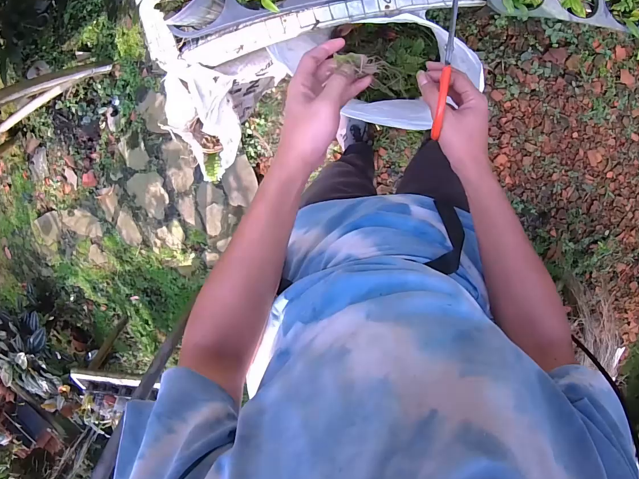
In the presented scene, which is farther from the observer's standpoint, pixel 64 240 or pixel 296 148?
pixel 64 240

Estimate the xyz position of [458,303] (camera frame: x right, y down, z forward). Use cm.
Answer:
(13.0, 5.8, 30.7)

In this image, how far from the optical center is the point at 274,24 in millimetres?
467

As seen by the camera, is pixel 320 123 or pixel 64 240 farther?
pixel 64 240

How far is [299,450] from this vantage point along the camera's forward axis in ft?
0.615

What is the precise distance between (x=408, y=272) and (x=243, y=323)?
0.576 feet

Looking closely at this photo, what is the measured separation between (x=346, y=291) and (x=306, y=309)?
0.143ft

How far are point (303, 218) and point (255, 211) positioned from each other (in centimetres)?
15.3

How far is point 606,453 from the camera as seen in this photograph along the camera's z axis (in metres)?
0.160

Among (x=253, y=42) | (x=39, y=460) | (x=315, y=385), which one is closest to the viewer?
(x=315, y=385)

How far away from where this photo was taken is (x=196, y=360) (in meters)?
0.342

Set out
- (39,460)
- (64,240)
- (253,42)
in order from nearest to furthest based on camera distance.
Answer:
(253,42)
(39,460)
(64,240)

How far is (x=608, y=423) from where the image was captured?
0.187m

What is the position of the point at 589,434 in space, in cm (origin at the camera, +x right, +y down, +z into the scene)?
(21.0, 14.3, 17.8)

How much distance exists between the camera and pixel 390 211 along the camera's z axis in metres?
0.467

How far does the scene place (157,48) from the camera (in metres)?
0.484

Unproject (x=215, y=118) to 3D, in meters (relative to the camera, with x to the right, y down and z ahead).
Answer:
(-0.199, -0.239, 0.636)

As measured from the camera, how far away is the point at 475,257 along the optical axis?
0.421m

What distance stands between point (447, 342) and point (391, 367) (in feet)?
0.189

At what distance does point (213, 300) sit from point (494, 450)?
11.62 inches

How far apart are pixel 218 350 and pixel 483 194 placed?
0.345m

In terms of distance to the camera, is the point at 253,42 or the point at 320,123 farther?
the point at 253,42

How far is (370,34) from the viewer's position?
2.695 feet
